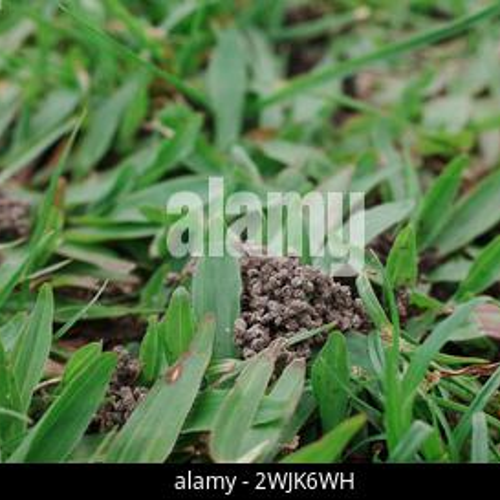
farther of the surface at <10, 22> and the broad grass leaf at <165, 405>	The surface at <10, 22>.
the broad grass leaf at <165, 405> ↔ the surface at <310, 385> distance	4 centimeters.
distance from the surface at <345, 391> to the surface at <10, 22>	25 centimeters.
